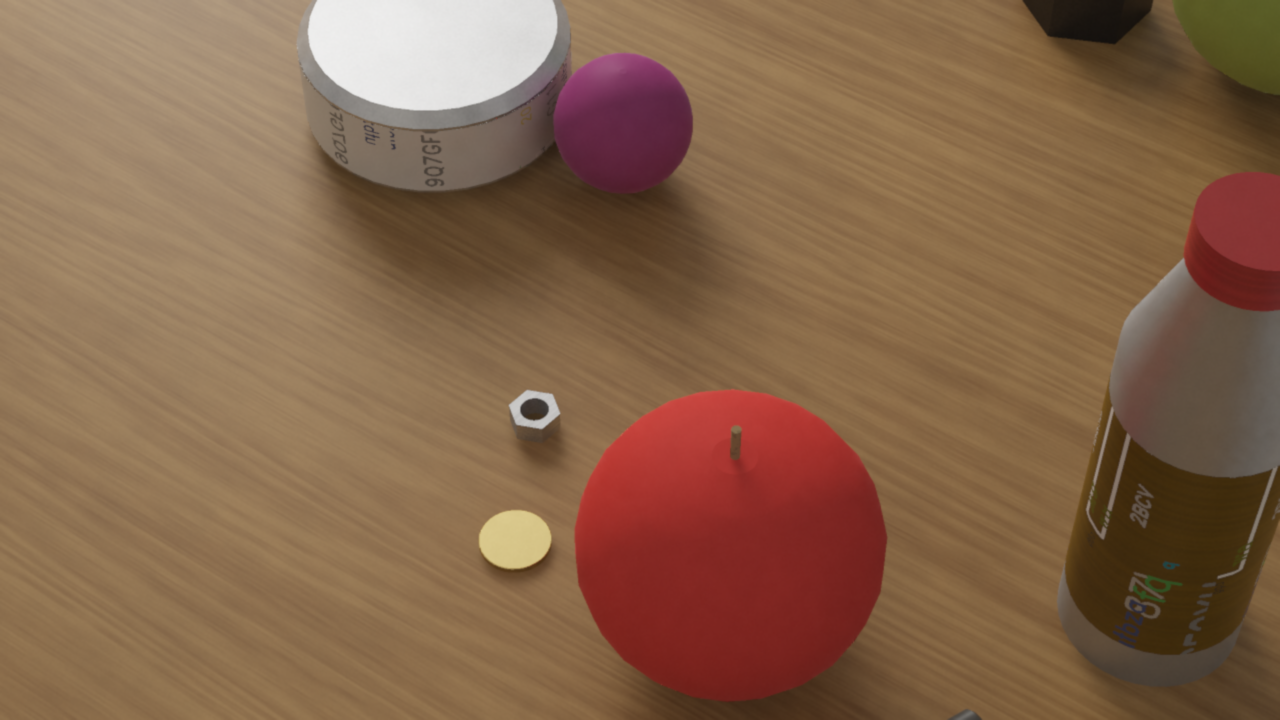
which one is more distant the can at (x=433, y=87) or the bottle at (x=1185, y=454)
Answer: The can
which one is more distant the spot at (x=699, y=638) or the nut at (x=531, y=406)
Answer: The nut at (x=531, y=406)
which one is more distant the spot at (x=433, y=176) or the spot at (x=672, y=477)
Answer: The spot at (x=433, y=176)
which one is more distant the spot at (x=704, y=302) or the spot at (x=622, y=456)
Answer: The spot at (x=704, y=302)
which one is more distant the spot at (x=1213, y=63) or the spot at (x=730, y=691)
Answer: The spot at (x=1213, y=63)
I'd like the distance from the camera to the ball at (x=623, y=123). Spell it out.
Answer: Sixty-nine centimetres
